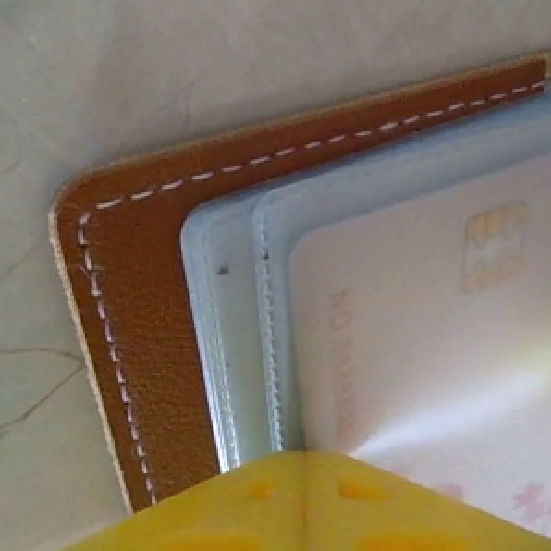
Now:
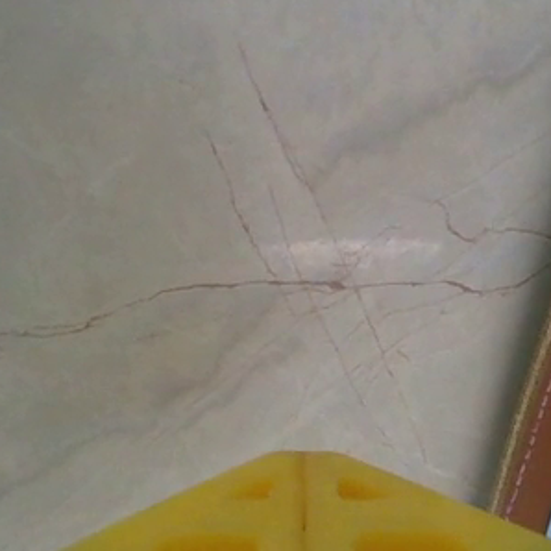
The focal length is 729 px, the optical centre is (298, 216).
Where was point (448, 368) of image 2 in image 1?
out of view
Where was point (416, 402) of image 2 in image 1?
out of view
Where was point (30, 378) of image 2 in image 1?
out of view
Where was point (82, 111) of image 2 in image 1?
out of view
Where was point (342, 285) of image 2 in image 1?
out of view
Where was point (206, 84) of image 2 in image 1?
out of view
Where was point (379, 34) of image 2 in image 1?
out of view
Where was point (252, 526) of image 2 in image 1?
on the gripper
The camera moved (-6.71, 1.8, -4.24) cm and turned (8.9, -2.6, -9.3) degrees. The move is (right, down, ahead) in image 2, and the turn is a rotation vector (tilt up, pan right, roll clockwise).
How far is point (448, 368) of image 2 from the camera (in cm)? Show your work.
In image 1: out of view, so can't triangulate
Depth by eye ≈ 12.1 cm
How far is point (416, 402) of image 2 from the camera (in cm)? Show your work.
In image 1: out of view, so can't triangulate
Depth by eye ≈ 12.2 cm
